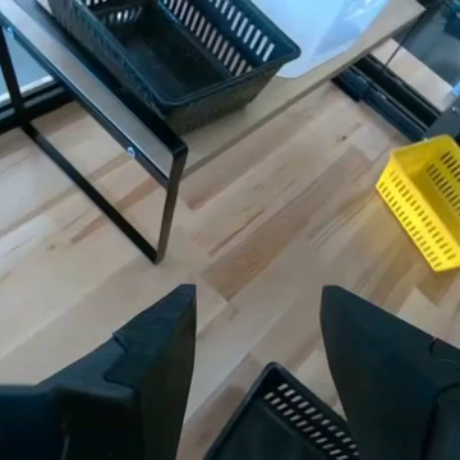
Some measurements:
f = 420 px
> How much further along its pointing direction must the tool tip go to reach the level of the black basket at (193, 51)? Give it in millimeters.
Roughly 250mm
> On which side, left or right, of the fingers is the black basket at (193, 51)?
Left
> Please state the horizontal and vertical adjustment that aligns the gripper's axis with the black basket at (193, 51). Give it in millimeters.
Left by 38mm, then up by 79mm
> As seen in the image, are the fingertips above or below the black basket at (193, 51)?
Below
